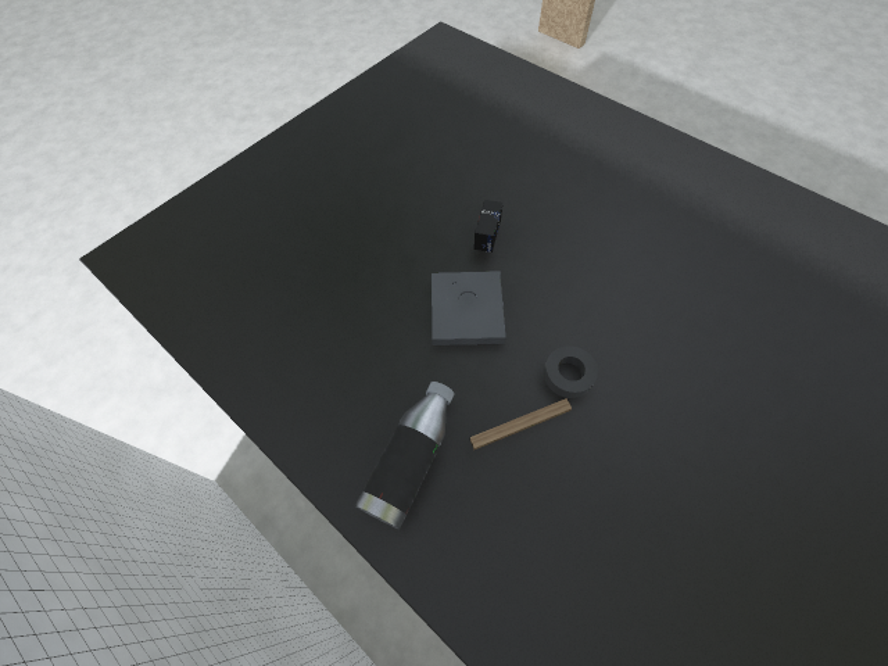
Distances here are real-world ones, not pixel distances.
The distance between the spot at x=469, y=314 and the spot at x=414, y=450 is 196 millimeters.
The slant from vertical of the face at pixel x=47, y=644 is 0°.
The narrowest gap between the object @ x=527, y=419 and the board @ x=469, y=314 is 97 millimeters.
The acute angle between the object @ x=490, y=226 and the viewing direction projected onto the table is 17°.
